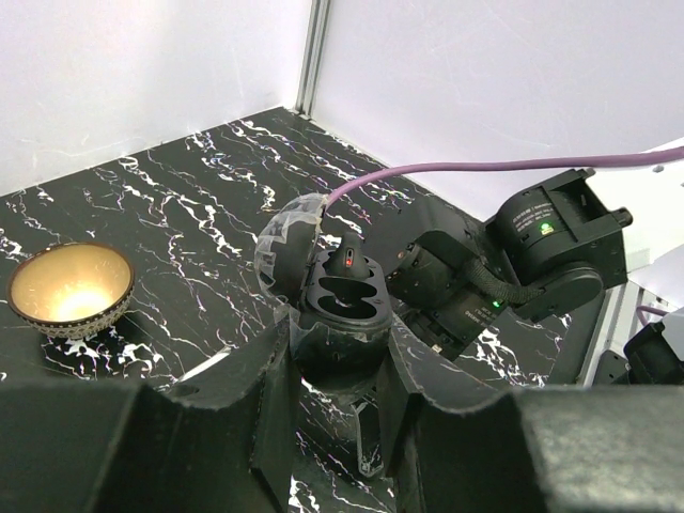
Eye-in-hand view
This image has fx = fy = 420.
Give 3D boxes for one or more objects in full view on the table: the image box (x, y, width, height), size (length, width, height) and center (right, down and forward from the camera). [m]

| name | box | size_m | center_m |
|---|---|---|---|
| gold bowl | [7, 243, 128, 96] | [0.111, 0.108, 0.061] | [-0.278, 0.045, 0.437] |

